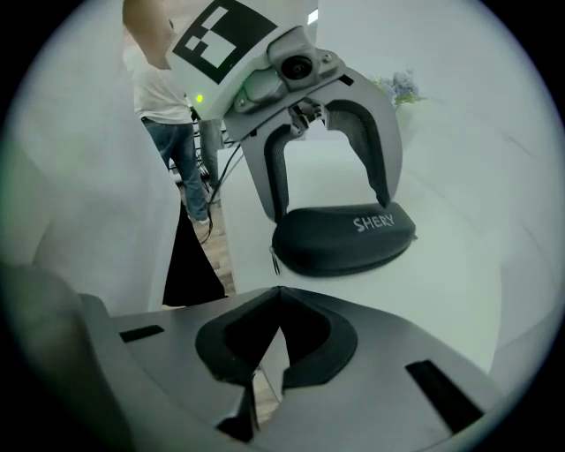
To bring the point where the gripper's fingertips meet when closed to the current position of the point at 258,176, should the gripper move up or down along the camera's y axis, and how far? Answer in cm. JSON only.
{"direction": "up", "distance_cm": 9.9}

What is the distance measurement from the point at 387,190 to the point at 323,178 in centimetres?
18.6

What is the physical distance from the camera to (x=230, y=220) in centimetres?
18.0

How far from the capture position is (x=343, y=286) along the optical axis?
0.12m

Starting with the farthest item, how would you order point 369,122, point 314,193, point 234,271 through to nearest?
point 314,193 > point 234,271 > point 369,122

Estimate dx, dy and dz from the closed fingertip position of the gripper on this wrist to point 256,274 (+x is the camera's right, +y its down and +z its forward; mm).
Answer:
(-19, 1, 24)

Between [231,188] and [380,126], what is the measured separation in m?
0.23

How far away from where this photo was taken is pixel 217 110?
94 mm

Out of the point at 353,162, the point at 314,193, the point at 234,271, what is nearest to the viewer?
the point at 234,271

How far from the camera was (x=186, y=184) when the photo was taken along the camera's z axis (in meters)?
0.83

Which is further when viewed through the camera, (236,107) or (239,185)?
(239,185)

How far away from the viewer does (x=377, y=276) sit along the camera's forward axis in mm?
130

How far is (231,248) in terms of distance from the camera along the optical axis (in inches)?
5.91

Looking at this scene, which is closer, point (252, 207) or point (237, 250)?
point (237, 250)

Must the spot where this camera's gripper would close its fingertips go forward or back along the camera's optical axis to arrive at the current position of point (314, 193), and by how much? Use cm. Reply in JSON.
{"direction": "forward", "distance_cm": 12.9}

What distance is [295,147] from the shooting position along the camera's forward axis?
0.42 metres

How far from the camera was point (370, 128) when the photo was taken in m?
0.09

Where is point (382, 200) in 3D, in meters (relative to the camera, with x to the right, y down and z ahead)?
(0.096, -0.021, 0.109)

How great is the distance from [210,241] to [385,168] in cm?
114.5

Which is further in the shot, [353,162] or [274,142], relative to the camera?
[353,162]

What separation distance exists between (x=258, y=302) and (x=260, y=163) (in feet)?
0.37

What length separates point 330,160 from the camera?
1.166 feet

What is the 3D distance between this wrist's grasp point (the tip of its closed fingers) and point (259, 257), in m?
0.04

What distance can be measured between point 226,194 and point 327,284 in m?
0.20

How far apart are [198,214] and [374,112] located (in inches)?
47.69

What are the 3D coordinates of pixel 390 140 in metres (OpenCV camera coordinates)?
(0.096, -0.073, 0.087)

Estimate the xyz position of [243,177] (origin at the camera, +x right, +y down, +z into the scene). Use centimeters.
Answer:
(-8.0, -9.5, 26.3)
